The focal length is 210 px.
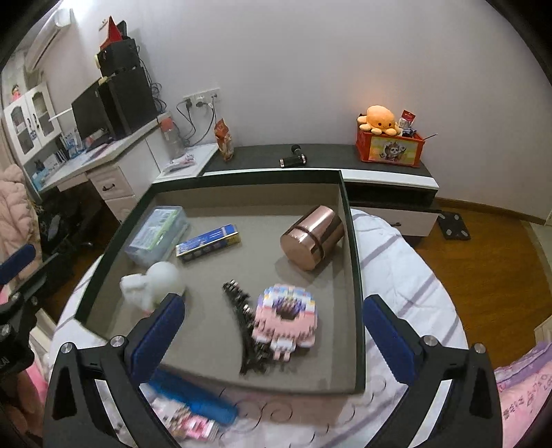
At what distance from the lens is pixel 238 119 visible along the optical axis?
1077 millimetres

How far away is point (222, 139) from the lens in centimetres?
100.9

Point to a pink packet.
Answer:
(186,424)

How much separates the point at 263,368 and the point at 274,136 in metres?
1.193

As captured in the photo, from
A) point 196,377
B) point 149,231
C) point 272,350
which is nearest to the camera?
point 196,377

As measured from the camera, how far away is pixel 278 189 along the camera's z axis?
0.894 ft

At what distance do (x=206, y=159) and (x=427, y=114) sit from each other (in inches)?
50.60

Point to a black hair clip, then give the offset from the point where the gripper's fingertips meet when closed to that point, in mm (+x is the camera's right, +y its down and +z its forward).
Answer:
[245, 327], offset (-25, 45, 47)

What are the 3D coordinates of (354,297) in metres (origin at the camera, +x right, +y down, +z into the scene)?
(0.064, 0.048, 0.154)

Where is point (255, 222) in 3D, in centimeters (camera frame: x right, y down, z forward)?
(-2.2, -1.8, 28.0)

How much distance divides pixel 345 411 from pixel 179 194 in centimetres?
33.8

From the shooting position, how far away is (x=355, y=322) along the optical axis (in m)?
0.139

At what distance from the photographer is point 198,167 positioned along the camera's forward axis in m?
1.019

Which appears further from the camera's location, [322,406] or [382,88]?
[382,88]

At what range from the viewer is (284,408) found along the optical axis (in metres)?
0.134

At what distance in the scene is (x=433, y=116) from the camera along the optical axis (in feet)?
2.640

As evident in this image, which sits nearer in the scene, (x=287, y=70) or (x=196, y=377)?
(x=196, y=377)

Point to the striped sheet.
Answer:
[407, 262]

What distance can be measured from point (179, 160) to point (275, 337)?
3.979ft

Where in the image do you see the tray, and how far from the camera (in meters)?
[355, 276], 0.157 meters

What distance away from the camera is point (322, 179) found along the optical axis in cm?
25.4
